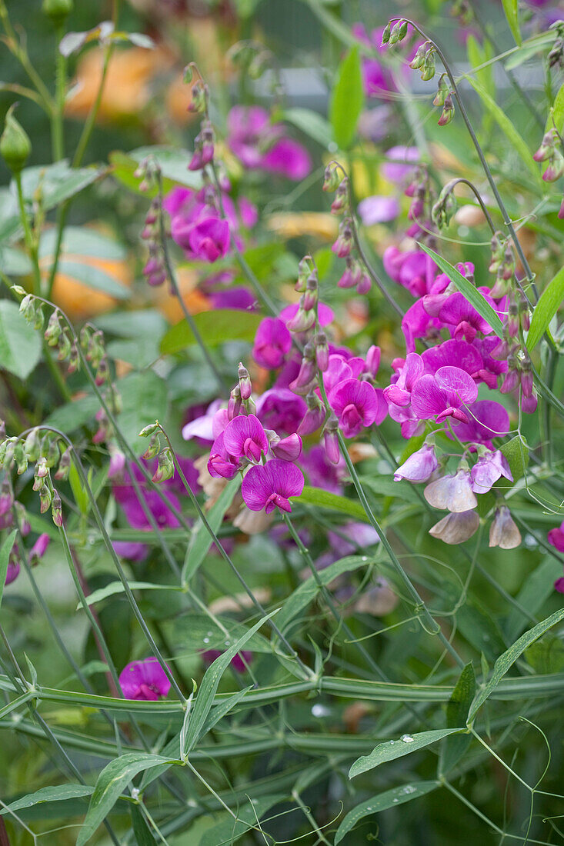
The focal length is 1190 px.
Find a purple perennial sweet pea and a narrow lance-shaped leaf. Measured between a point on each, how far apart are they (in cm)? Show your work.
Purple perennial sweet pea: pixel (444, 394), depth ≈ 45.2 cm
Narrow lance-shaped leaf: pixel (211, 686), depth ≈ 45.6 cm
Offset across the image ≈ 14.2 cm
Depth offset = 45.6 - 45.2 = 0.4 cm
Distance = √(offset across the image² + depth offset²) = √(14.2² + 0.4²) = 14.2 cm
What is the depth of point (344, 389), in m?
0.475
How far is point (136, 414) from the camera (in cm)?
60.9
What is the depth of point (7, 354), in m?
0.571
